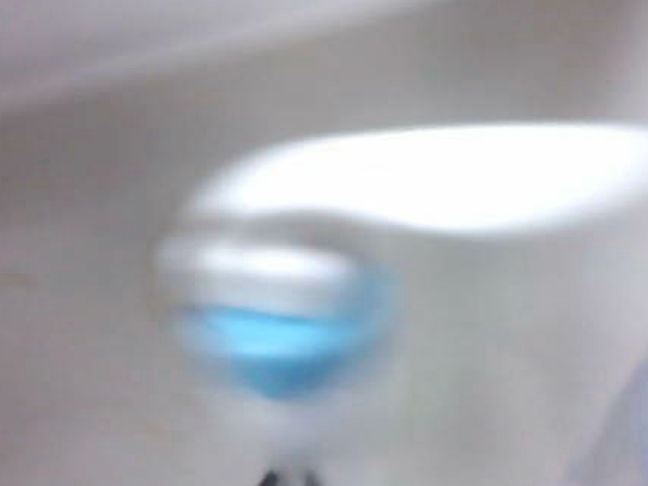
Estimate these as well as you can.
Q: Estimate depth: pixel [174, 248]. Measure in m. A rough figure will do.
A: 0.14 meters
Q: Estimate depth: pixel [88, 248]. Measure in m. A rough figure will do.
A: 0.13 meters
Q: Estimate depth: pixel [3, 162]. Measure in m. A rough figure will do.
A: 0.12 meters
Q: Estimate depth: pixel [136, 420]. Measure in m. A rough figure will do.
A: 0.16 meters
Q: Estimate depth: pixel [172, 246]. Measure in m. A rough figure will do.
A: 0.14 meters
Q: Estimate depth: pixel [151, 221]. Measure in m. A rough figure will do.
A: 0.14 meters
